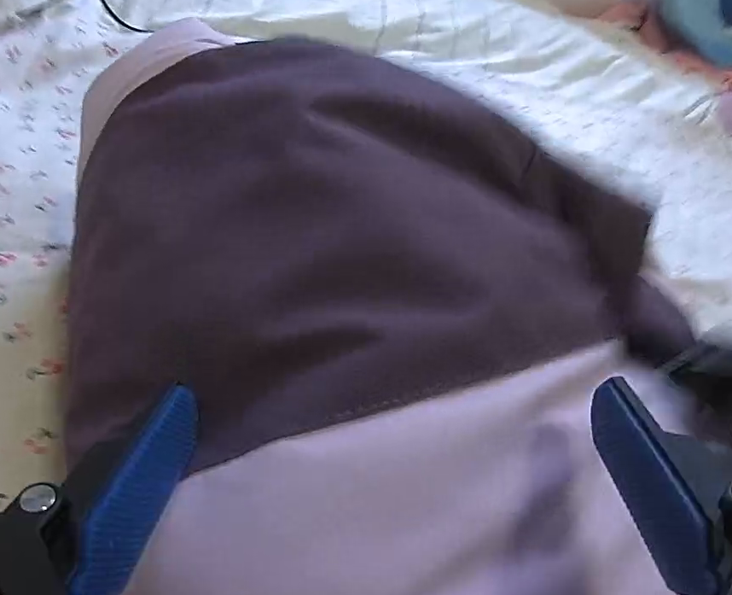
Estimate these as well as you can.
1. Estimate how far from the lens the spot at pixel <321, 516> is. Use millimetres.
102
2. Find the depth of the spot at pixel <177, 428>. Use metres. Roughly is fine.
0.10
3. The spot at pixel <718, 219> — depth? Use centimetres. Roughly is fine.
57
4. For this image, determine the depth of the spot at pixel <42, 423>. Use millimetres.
210
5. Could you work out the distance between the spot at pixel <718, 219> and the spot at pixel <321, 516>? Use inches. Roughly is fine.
27
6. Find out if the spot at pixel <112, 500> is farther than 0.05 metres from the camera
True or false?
True
